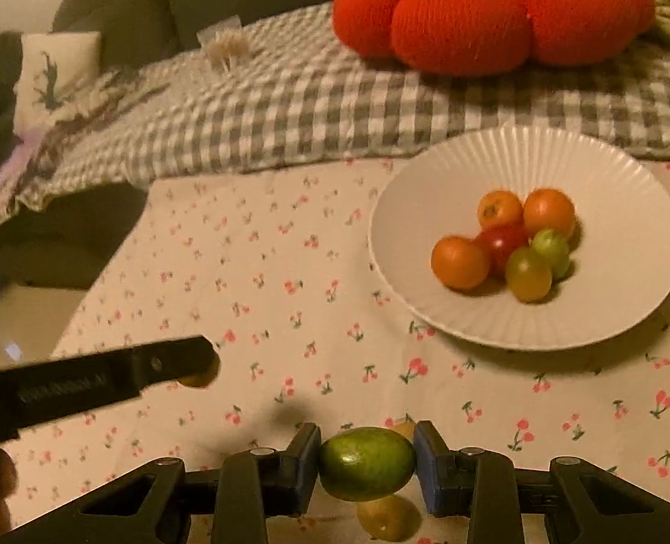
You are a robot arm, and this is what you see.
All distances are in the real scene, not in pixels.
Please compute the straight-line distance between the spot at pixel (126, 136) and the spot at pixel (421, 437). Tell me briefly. 676 mm or so.
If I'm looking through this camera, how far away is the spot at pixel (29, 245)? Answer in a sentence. Its depth is about 967 mm.
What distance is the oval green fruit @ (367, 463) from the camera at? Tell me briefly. About 110 mm from the camera.
